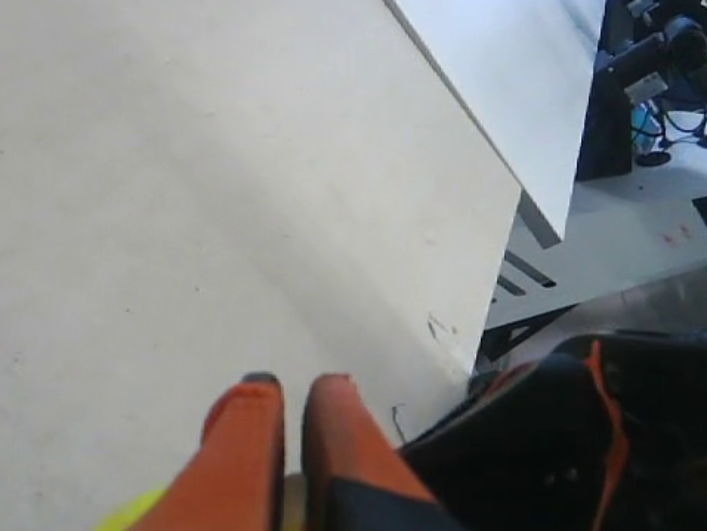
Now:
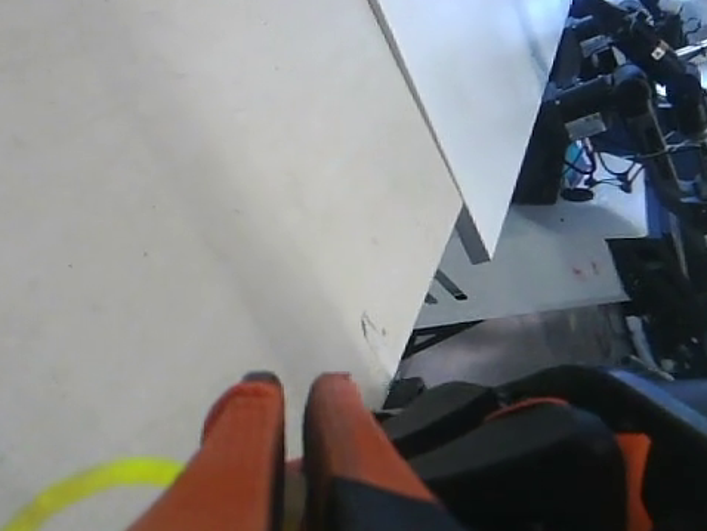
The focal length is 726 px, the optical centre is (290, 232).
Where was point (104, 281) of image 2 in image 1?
[161, 320]
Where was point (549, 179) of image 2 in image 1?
[619, 148]
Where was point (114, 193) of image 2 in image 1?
[159, 236]
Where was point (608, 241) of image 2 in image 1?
[695, 202]
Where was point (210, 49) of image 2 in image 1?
[234, 86]
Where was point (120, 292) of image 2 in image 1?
[178, 328]
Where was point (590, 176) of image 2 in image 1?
[663, 138]
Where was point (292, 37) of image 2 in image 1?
[314, 59]
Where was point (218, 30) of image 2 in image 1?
[239, 66]
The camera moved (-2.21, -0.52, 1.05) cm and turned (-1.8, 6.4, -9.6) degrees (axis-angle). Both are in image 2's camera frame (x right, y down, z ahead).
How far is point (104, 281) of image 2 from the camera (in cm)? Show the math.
Match in image 1: (161, 320)
Lens distortion: small
With the camera's turn undone = (161, 320) rotated by (1.8, -6.4, 9.6) degrees = (65, 269)
Parallax in x = 65 - 104 = -39 px
Pixels from centre = 65 - 290 = -225 px
Depth = (focal length * move right - pixels from centre * move ahead) / parallax = (726 * (-2.21) - (-225) * 1.05) / (-39) = (-1604.46 - (-236.25)) / (-39) = -1368.21 / (-39) = 35.1 cm
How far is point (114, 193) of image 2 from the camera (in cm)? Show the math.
Match in image 1: (159, 236)
Lens distortion: small
With the camera's turn undone = (159, 236) rotated by (1.8, -6.4, 9.6) degrees = (77, 184)
Parallax in x = 77 - 114 = -37 px
Pixels from centre = 77 - 290 = -213 px
Depth = (focal length * move right - pixels from centre * move ahead) / parallax = (726 * (-2.21) - (-213) * 1.05) / (-37) = (-1604.46 - (-223.65)) / (-37) = -1380.81 / (-37) = 37.3 cm
